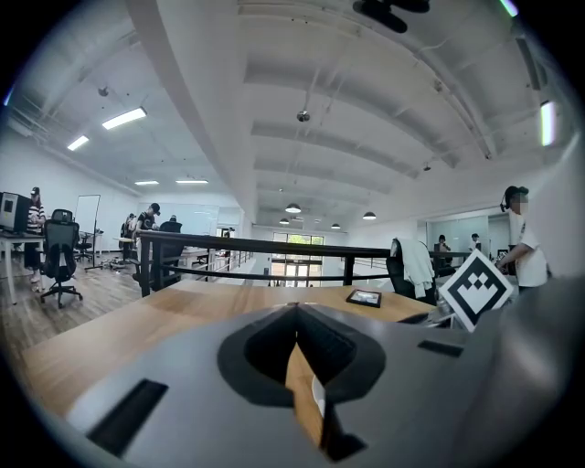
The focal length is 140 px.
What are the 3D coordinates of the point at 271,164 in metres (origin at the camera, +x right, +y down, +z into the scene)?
(-0.730, -2.336, 4.277)

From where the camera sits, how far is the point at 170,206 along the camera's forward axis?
14.063 ft

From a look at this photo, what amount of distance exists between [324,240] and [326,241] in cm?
9.2

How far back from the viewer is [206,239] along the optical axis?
2.613ft

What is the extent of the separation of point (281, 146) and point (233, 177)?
5.924ft

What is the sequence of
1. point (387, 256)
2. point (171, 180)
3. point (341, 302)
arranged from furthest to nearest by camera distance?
point (171, 180) → point (387, 256) → point (341, 302)

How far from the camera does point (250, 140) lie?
3.160 metres

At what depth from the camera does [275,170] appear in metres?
4.347

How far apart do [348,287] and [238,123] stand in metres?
2.958

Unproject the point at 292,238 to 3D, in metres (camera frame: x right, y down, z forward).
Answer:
(0.002, 0.187, 6.055)

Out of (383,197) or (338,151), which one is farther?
(383,197)

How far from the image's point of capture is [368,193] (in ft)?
17.268

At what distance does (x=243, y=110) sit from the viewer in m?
2.033

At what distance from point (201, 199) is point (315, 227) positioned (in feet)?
16.189

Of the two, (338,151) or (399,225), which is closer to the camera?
(338,151)

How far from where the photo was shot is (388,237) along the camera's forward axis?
474.8 centimetres

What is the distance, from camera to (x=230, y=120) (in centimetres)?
167.9
